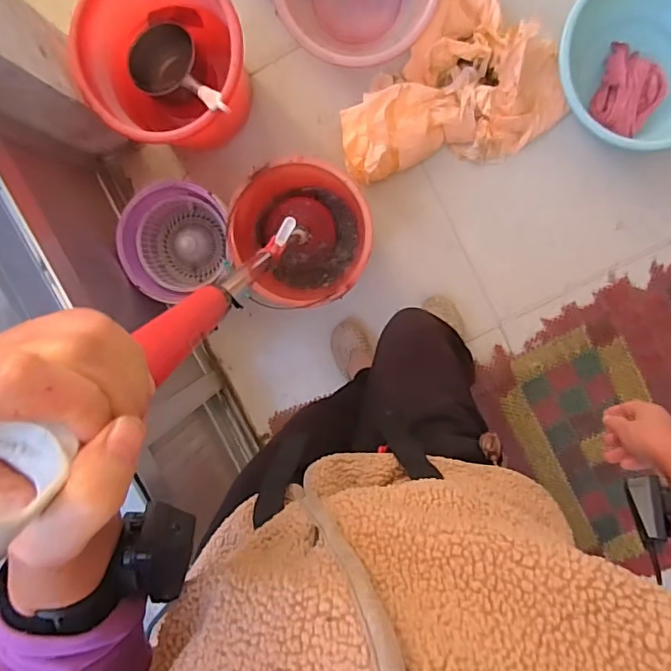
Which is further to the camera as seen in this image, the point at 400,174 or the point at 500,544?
the point at 400,174

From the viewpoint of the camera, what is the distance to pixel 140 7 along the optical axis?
3.774ft

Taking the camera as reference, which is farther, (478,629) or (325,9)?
(325,9)

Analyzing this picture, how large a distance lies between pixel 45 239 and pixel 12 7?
1.375 ft

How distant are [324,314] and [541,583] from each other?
1.182m

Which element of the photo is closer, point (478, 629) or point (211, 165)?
point (478, 629)

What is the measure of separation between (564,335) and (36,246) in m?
1.171

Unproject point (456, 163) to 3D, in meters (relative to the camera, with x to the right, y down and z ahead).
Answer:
(0.298, -0.424, 1.311)

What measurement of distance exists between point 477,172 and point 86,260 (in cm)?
93.9

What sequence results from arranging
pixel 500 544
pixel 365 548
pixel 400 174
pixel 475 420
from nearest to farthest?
pixel 500 544 → pixel 365 548 → pixel 475 420 → pixel 400 174

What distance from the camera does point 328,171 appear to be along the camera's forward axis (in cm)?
110.2

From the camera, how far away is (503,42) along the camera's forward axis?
1.190 metres

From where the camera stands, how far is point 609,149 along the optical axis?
1276 millimetres

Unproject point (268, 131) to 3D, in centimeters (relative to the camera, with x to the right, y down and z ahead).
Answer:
(-17.1, -51.6, 134.4)

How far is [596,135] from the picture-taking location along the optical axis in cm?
123.4

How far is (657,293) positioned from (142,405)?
1408 millimetres

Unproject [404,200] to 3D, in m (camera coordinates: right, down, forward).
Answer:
(0.172, -0.336, 1.327)

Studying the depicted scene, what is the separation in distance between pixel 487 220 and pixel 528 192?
11.7 cm

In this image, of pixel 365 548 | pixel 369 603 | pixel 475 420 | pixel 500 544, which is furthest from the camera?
pixel 475 420

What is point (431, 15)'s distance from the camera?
120.6cm

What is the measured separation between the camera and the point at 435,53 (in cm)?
119.4

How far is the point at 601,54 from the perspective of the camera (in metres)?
1.257

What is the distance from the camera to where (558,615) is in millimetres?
222
